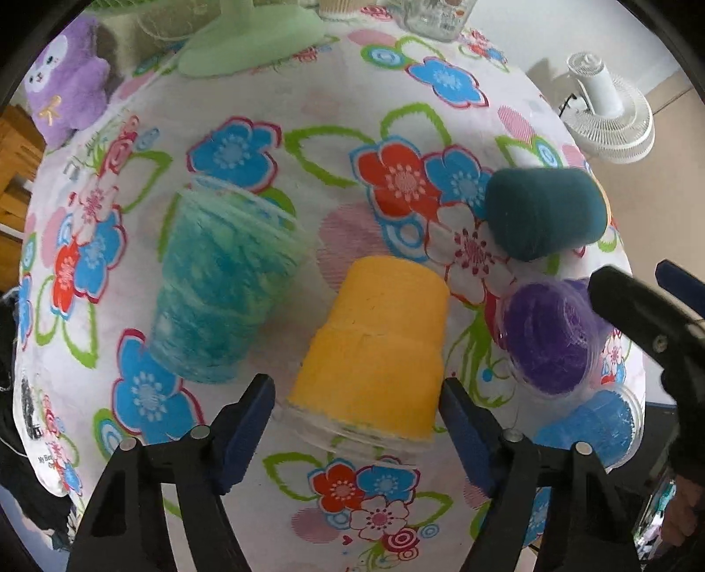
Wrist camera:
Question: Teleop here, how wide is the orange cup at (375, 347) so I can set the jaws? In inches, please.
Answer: 2.2 in.

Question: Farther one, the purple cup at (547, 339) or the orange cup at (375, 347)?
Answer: The purple cup.

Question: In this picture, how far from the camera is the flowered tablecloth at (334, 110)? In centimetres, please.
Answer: 17.1 cm.

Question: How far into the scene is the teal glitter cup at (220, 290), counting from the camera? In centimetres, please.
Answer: 9.2 cm.

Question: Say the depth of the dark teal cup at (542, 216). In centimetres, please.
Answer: 12.6 cm.

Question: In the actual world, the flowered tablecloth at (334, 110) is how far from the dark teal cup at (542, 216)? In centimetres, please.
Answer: 16.8 cm.

